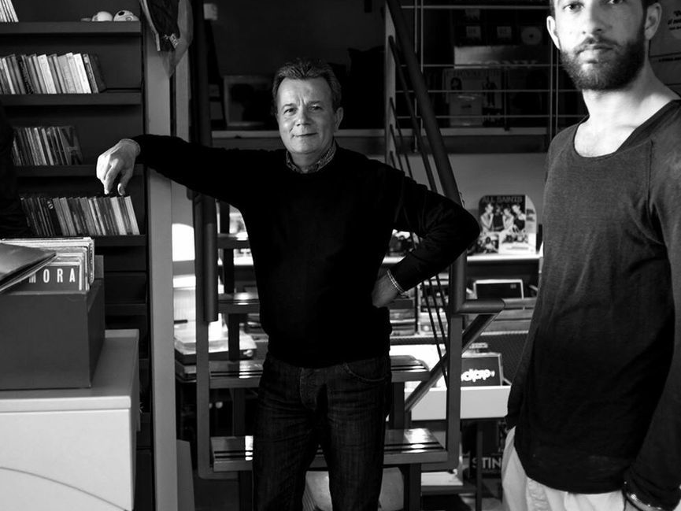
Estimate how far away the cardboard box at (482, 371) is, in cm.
461.7
